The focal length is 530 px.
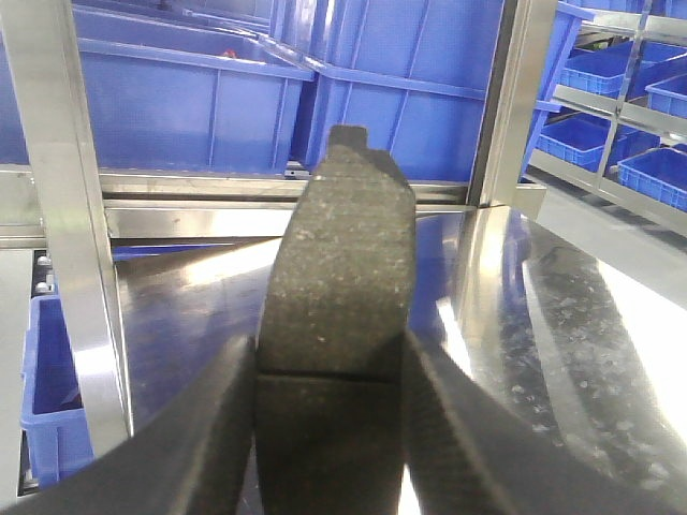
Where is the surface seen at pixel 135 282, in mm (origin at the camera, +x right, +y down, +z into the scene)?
(-217, 53, 589)

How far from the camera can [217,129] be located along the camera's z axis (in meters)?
0.76

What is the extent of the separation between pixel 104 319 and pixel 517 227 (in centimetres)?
58.7

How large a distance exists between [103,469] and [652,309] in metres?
0.68

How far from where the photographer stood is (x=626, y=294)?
2.084 feet

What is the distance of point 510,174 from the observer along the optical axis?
849 millimetres

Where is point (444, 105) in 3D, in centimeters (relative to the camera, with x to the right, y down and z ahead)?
(18.2, -20.7, 84.8)

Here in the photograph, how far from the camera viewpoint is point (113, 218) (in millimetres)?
621

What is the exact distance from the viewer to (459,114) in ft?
2.85

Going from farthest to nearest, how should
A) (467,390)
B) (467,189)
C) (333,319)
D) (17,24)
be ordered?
(467,189) → (17,24) → (333,319) → (467,390)

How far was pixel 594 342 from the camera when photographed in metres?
0.54

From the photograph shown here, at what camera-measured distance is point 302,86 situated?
79.5cm

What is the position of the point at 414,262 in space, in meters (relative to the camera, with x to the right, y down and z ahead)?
(0.019, 0.006, 0.121)

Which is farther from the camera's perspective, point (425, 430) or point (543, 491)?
point (425, 430)

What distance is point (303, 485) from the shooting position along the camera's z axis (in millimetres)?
116

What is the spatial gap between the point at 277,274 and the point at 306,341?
0.051 ft

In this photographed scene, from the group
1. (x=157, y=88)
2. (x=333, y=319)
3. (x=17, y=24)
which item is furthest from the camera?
(x=157, y=88)

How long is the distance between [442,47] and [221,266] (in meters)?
0.47

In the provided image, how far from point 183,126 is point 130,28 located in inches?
10.04

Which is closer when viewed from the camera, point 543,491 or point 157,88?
point 543,491

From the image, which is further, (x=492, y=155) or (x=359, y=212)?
(x=492, y=155)

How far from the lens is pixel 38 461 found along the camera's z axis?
36.53 inches
